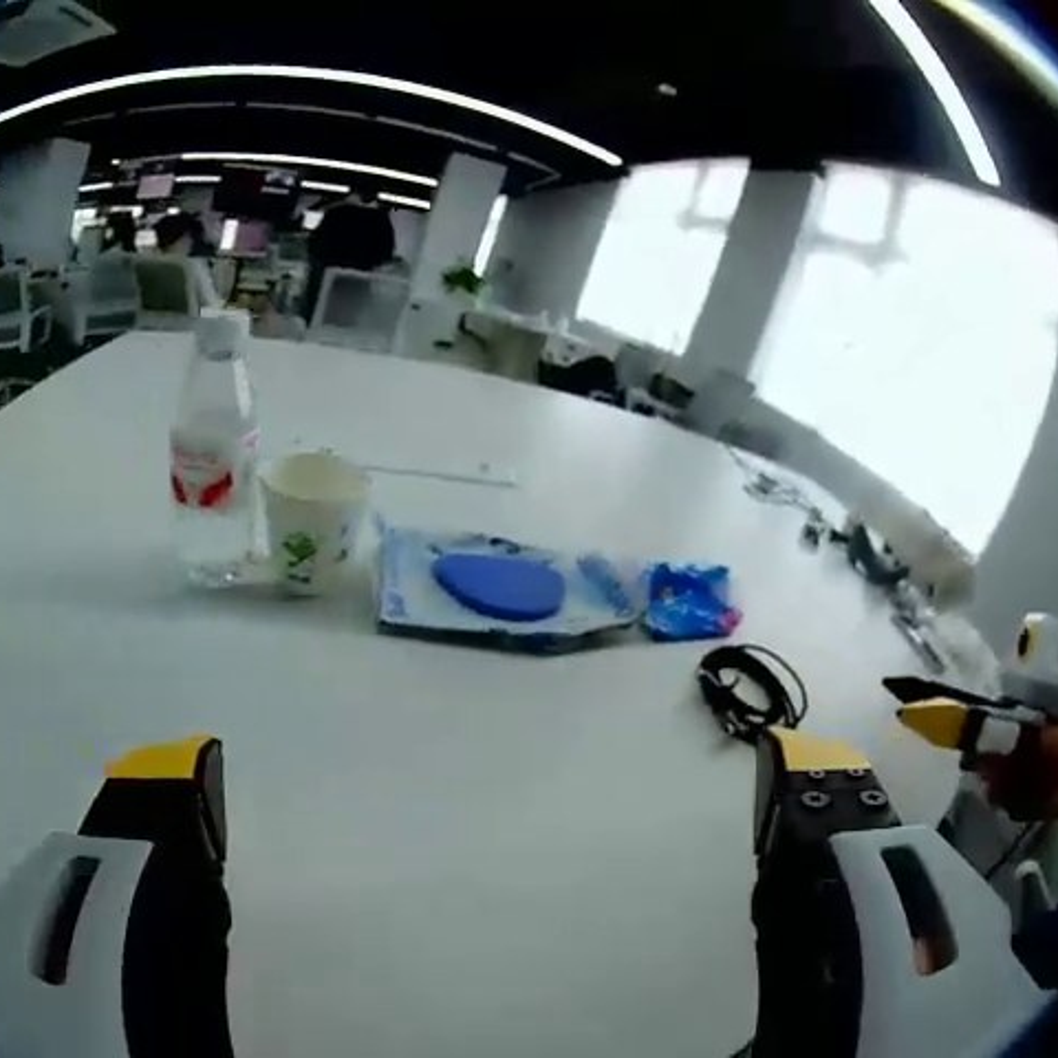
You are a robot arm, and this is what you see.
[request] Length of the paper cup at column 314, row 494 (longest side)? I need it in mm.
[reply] 90
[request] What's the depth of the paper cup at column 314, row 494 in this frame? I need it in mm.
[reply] 280
